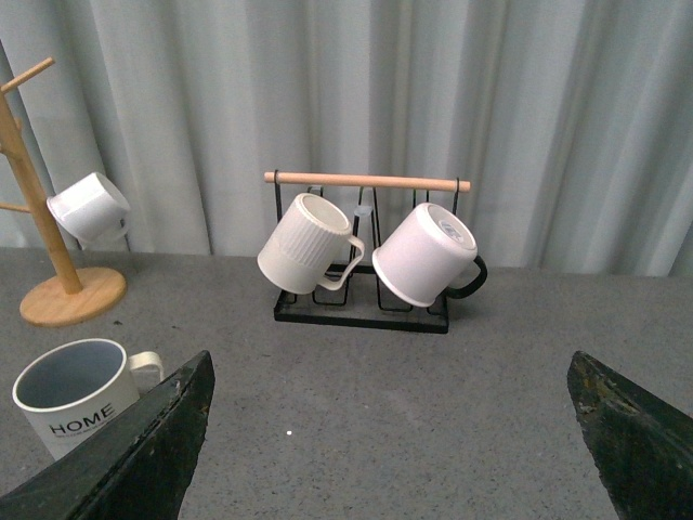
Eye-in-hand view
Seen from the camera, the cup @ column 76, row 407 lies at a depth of 32.3 centimeters.
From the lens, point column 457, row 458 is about 39.0 centimeters away.
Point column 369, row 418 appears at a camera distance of 42.8 centimeters.
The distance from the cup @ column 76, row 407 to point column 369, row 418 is 25.4 centimeters.
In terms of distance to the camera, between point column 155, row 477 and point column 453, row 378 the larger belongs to point column 453, row 378.
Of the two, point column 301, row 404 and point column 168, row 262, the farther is point column 168, row 262.
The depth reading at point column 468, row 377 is 47.6 centimeters.
